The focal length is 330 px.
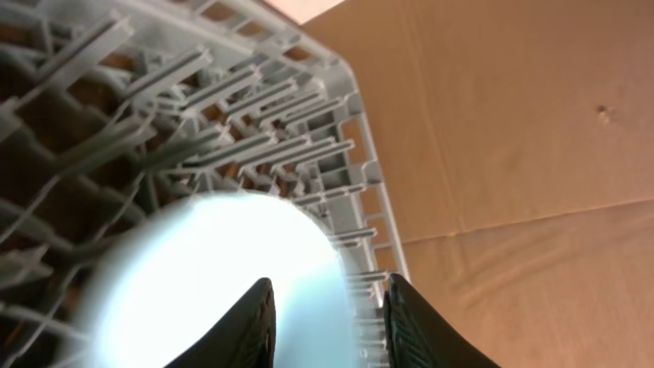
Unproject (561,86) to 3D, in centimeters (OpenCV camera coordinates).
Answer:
(30.0, -12.1, 41.4)

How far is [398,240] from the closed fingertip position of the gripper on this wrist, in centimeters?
35.9

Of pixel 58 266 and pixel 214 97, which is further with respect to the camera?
pixel 214 97

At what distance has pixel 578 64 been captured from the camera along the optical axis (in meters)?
0.405

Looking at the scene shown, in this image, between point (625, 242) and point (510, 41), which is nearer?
point (625, 242)

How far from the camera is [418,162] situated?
504mm

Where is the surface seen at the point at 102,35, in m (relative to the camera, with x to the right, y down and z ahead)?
(-0.114, -0.076, 0.169)

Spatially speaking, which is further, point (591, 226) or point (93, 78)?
point (591, 226)

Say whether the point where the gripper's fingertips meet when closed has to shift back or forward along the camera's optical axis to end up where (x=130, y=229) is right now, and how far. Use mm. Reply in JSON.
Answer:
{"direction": "forward", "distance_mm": 121}

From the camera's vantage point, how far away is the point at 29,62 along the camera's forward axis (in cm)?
19.0

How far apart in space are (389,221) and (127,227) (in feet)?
1.019

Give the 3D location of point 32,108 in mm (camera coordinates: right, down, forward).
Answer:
(-167, -42, 188)

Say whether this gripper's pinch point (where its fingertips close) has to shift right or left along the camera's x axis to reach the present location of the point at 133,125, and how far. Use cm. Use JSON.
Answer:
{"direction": "left", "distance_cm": 9.4}

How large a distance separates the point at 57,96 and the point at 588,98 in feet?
1.731

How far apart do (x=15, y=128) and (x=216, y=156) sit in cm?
12.9

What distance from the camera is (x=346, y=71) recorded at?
17.22 inches

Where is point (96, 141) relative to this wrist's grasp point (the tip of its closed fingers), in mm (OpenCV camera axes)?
(-121, -57, 81)

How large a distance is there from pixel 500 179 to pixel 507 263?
4.58 inches

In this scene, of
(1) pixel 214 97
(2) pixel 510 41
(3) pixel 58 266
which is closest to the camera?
(3) pixel 58 266

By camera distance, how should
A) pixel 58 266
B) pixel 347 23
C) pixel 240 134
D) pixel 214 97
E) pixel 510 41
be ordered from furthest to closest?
pixel 347 23
pixel 510 41
pixel 240 134
pixel 214 97
pixel 58 266

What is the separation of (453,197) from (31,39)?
1.557 feet

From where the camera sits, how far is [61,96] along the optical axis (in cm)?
20.0

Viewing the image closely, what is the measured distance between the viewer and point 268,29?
30.6 cm

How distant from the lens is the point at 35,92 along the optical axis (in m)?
0.190

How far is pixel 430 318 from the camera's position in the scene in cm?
6.8

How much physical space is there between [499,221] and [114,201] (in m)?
0.451

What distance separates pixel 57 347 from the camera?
6.91 inches
